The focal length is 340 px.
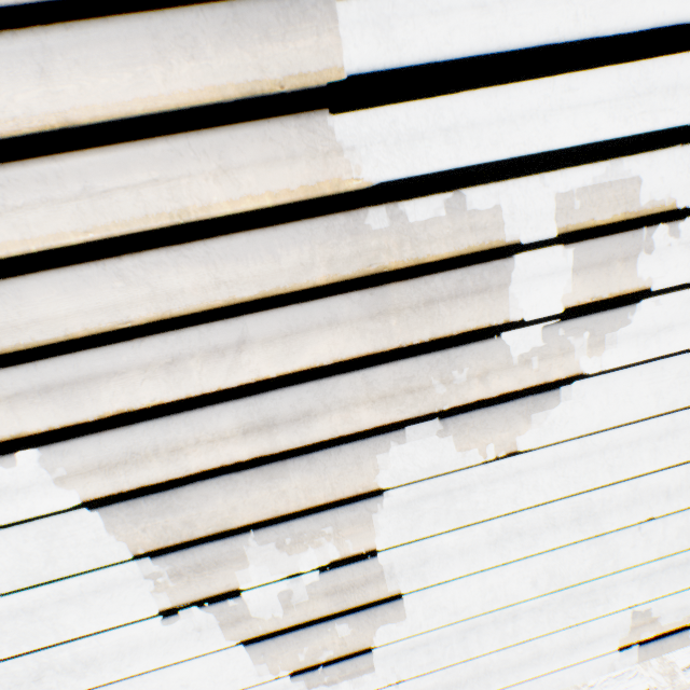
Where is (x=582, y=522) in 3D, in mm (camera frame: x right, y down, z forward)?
(920, 686, 1335)

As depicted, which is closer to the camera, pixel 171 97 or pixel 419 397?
pixel 171 97

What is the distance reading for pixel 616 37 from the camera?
896 mm

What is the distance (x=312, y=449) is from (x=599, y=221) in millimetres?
1104

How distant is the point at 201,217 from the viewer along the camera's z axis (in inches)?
34.0

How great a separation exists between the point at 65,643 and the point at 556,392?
5.98 feet

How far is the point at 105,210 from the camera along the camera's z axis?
83 centimetres

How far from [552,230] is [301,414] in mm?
919

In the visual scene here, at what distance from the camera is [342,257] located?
3.08ft

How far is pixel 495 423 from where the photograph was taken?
3.79 feet

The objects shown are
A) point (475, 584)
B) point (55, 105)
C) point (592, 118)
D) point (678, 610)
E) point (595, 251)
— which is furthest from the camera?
point (678, 610)

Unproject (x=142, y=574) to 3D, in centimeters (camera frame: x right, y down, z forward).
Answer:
(-65, 74, 111)

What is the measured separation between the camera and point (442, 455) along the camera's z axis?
1158mm

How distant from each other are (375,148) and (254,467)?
0.97m

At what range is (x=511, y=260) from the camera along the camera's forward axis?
101cm

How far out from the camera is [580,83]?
3.00 ft

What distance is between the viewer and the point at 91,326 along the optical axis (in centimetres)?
89

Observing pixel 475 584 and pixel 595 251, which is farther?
pixel 475 584

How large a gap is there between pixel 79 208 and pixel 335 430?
882 mm

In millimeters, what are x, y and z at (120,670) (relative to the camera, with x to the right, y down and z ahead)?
(-778, 1124, 1193)

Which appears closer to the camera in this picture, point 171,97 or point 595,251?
point 171,97

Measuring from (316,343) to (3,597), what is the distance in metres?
1.24

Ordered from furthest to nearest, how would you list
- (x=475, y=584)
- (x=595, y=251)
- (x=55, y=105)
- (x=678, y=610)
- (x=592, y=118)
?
1. (x=678, y=610)
2. (x=475, y=584)
3. (x=595, y=251)
4. (x=592, y=118)
5. (x=55, y=105)
